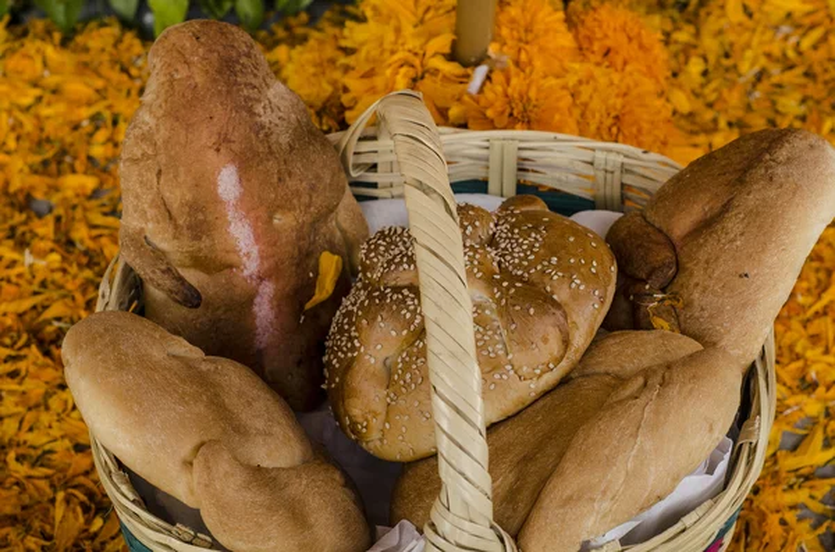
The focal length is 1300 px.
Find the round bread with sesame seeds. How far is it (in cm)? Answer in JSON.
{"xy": [511, 321], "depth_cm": 55.9}
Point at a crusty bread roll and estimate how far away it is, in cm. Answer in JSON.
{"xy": [237, 207], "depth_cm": 58.5}
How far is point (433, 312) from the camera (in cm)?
47.7
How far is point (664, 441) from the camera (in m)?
0.516
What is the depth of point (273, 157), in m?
0.594
